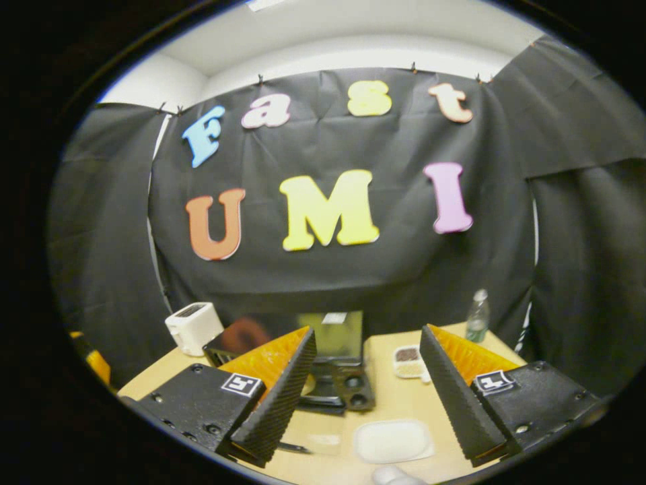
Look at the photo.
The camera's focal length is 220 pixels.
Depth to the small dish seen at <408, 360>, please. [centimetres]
47.5 centimetres.
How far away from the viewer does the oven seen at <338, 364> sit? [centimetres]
31.0 centimetres.
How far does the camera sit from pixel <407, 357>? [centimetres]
49.0 centimetres.
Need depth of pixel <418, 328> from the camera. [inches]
28.9 inches.
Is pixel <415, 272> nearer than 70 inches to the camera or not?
Yes.
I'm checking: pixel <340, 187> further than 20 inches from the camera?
Yes.
